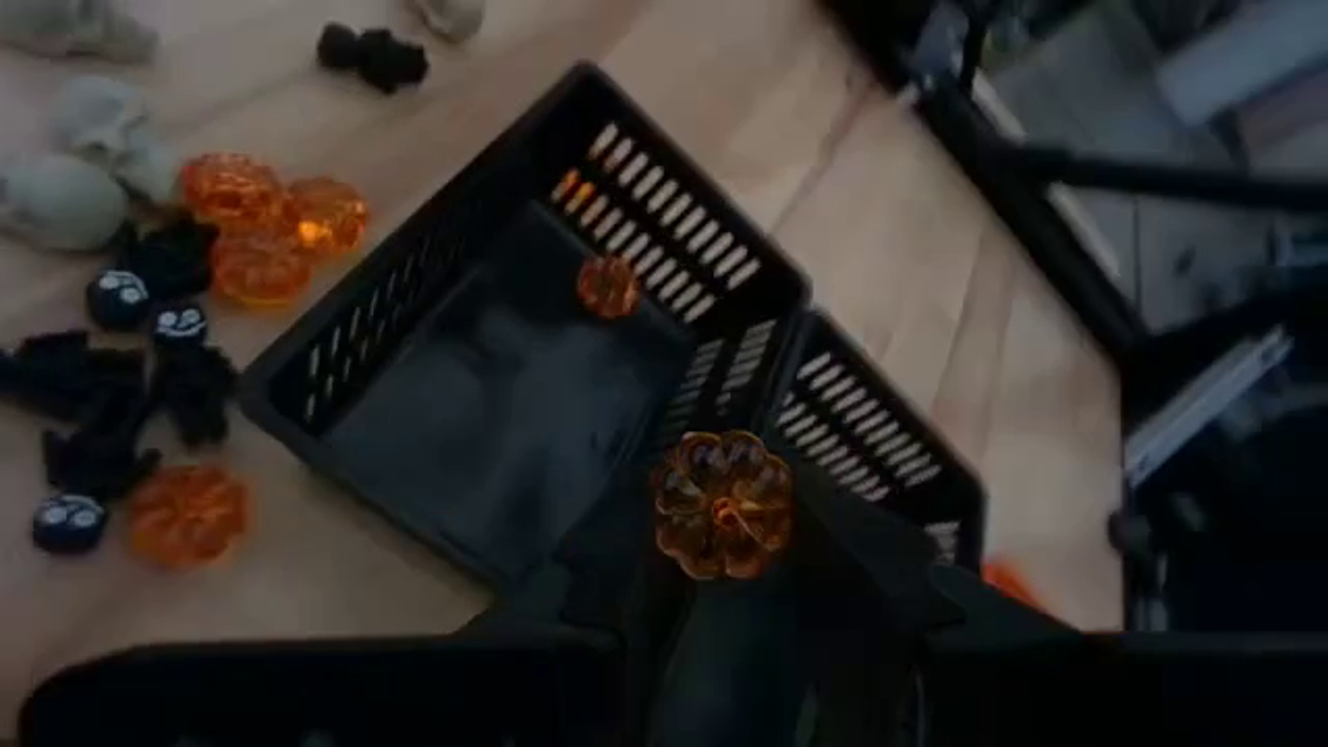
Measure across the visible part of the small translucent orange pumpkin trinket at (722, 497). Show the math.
Real size ≈ 2.1 cm
Endpoints: (719, 437), (726, 576)
Apparent size = √((726 - 719)² + (576 - 437)²) = 139 px
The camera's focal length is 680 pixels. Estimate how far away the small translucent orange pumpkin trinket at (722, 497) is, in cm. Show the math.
Distance from the camera = focal length × real size / apparent size = 680 × 2.1 / 139 = 10.3 cm
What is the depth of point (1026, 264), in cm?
53.2
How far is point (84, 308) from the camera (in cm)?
16.1
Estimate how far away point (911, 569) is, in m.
0.069
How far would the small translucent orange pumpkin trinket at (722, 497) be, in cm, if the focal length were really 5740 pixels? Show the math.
Distance from the camera = focal length × real size / apparent size = 5740 × 2.1 / 139 = 86.7 cm
